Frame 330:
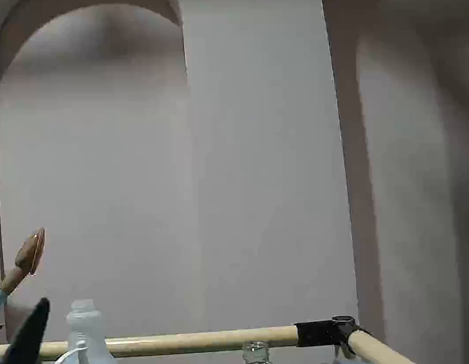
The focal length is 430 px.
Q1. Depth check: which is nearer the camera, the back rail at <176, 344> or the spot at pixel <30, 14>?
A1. the back rail at <176, 344>

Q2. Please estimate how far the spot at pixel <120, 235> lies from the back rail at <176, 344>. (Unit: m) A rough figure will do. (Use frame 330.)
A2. 1.1 m

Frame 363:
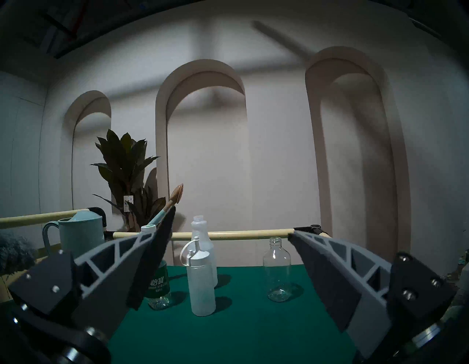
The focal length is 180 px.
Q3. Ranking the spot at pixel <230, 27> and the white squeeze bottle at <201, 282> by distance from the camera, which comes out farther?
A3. the spot at pixel <230, 27>

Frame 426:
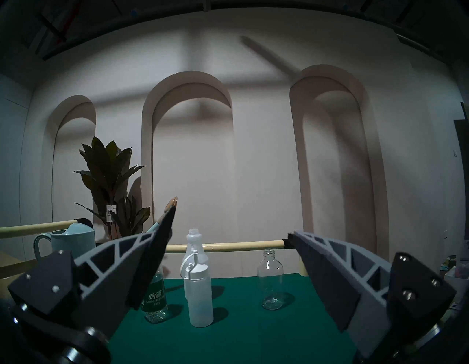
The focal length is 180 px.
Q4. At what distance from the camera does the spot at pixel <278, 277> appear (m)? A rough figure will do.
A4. 0.4 m

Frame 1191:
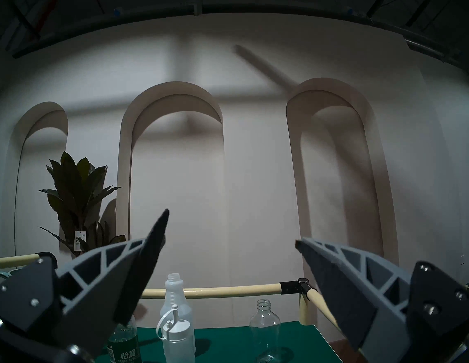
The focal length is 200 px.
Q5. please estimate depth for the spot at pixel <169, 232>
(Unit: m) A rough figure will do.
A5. 1.5 m

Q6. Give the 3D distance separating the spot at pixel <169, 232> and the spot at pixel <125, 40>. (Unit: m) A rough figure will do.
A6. 1.8 m

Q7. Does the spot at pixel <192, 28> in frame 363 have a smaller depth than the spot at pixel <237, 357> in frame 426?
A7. no

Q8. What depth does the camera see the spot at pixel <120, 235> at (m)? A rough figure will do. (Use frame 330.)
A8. 1.6 m

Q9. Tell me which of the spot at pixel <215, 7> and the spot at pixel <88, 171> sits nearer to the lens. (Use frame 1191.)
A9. the spot at pixel <88, 171>

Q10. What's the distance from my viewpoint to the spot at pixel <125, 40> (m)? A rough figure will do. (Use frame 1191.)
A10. 1.7 m

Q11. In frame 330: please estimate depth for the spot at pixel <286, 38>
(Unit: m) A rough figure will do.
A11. 1.5 m

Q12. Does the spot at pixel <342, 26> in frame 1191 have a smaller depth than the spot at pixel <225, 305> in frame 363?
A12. no

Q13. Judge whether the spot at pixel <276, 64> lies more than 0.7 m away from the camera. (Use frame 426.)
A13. yes

